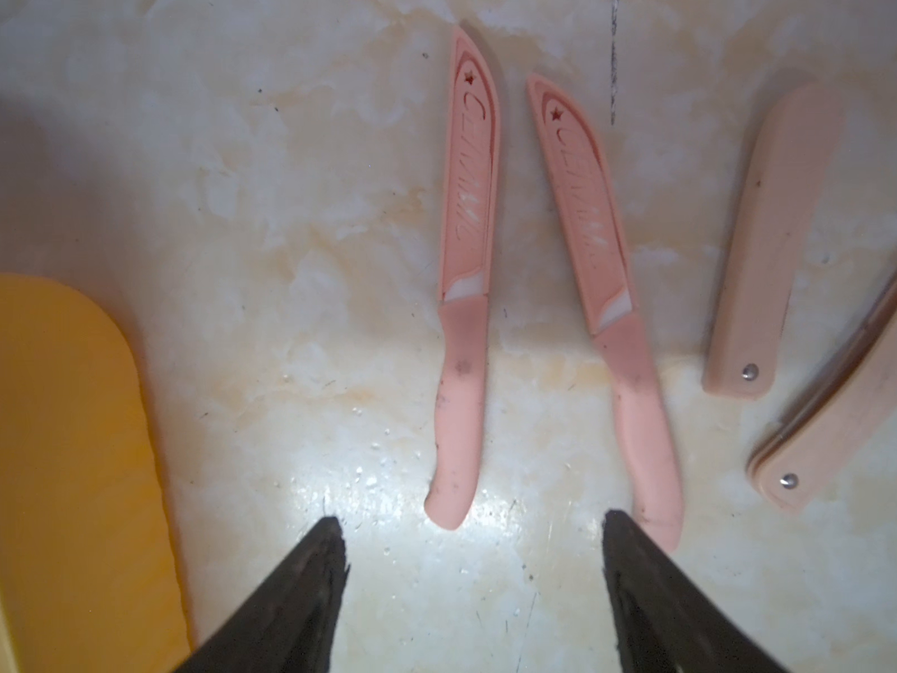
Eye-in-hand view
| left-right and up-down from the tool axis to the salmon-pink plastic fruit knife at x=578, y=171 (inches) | right 1.6 / up 3.0 |
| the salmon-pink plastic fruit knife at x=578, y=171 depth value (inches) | 5.4 |
